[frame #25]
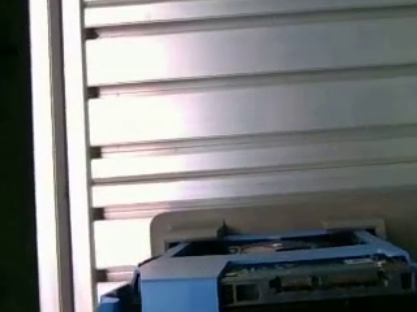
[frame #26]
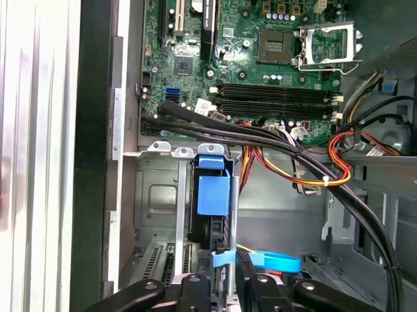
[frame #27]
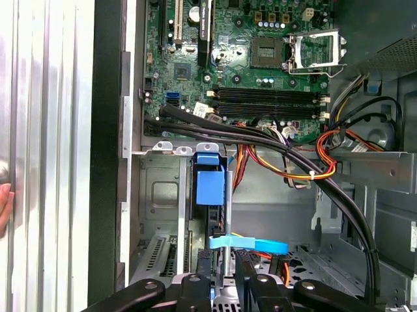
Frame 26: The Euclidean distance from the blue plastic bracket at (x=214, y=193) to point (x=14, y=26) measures 33.5 centimetres.
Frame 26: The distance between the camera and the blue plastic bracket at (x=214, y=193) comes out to 17.3 centimetres.
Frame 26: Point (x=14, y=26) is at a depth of 31.3 centimetres.
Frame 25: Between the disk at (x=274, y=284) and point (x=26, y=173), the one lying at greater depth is point (x=26, y=173).
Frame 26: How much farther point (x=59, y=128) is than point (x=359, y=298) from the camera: 6.9 centimetres.
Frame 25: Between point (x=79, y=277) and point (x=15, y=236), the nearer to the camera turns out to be point (x=79, y=277).
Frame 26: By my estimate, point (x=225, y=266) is 17.6 centimetres from the camera.
